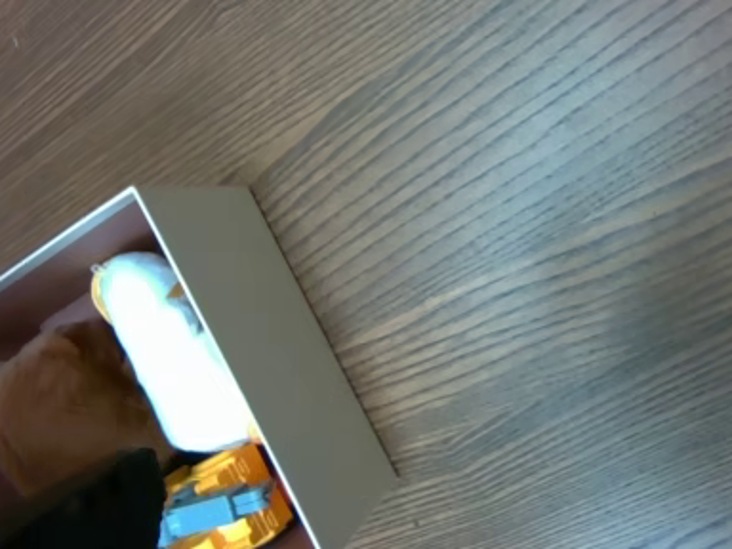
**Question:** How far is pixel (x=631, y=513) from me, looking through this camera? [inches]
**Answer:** about 12.2 in

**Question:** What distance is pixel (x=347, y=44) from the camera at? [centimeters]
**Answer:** about 33.9 cm

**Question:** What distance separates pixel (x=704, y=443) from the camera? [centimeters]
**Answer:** about 29.2 cm

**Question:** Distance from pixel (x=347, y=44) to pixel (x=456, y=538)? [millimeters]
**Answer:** about 282 mm

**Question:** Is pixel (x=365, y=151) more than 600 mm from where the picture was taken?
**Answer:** no

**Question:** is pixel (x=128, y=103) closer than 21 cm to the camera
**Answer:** no

